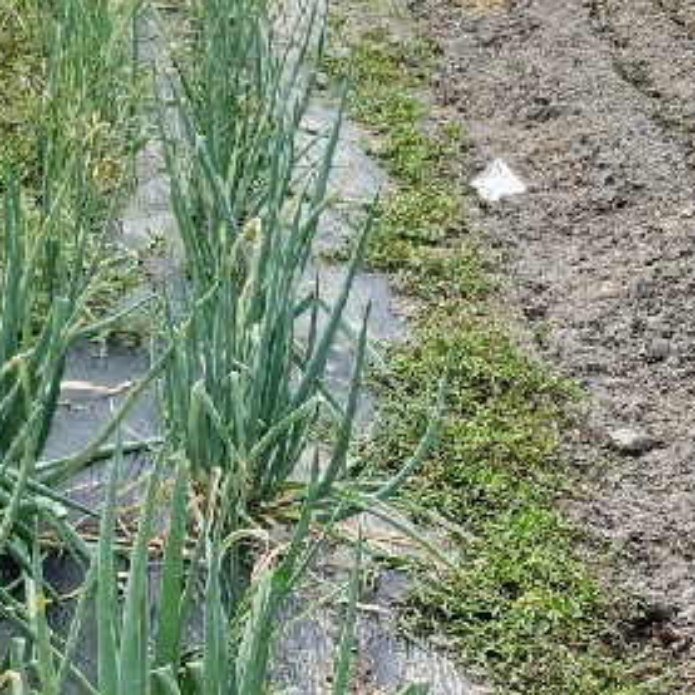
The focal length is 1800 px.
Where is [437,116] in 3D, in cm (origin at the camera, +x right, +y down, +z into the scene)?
(22, -56, 451)

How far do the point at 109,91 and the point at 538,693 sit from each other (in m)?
1.49

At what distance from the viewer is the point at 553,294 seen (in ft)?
11.9

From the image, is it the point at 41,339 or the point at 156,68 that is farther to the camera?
the point at 156,68

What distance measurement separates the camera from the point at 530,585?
2672 millimetres

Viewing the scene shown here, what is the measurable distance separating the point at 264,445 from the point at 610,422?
922 millimetres

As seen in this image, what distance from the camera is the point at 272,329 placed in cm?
247

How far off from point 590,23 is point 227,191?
2510 mm

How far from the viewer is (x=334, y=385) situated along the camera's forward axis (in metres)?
3.12

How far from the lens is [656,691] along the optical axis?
8.20 feet

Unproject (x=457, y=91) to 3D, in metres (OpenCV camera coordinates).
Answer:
(0.28, -0.64, 4.66)

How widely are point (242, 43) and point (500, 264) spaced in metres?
0.73

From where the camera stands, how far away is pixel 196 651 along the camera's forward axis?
1.96 m

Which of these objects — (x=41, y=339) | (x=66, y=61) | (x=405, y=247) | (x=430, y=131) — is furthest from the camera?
(x=430, y=131)

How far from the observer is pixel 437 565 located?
268 centimetres

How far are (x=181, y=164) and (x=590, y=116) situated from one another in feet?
4.94

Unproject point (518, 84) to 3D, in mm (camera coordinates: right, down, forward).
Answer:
(430, -661, 4659)

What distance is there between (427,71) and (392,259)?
122 cm

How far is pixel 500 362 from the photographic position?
10.9 ft

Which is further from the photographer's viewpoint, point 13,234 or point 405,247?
point 405,247

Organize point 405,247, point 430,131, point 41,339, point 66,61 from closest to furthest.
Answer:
point 41,339, point 66,61, point 405,247, point 430,131

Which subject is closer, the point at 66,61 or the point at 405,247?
the point at 66,61

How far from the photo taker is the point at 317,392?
8.26ft
